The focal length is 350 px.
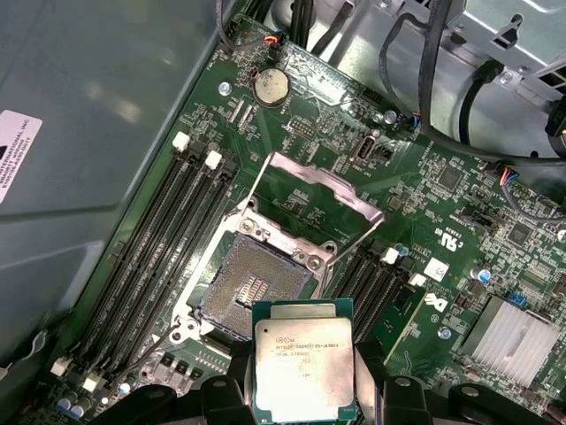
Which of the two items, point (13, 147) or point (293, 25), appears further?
point (293, 25)

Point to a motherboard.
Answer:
(424, 177)

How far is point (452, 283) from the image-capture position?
0.22 metres

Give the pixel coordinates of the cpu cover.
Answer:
[323, 181]

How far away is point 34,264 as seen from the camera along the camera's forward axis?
0.15m

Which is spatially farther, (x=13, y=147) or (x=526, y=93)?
(x=526, y=93)

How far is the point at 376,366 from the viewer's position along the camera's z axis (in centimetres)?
12.0

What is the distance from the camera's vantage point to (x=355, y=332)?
0.22 m

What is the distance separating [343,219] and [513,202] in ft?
0.33

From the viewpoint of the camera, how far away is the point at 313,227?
0.21 meters

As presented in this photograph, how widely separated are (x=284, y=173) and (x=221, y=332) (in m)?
0.10

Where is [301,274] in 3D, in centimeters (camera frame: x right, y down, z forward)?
(1.1, 3.4, 21.3)

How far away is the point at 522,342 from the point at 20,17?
28.0 centimetres

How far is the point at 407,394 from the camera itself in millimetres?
98

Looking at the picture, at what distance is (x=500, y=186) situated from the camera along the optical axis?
201 millimetres

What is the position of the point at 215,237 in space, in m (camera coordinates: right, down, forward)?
(-0.041, 0.012, 0.211)

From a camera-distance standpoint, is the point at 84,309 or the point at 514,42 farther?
the point at 84,309

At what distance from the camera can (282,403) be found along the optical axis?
0.474 feet

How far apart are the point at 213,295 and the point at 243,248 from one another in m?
0.03
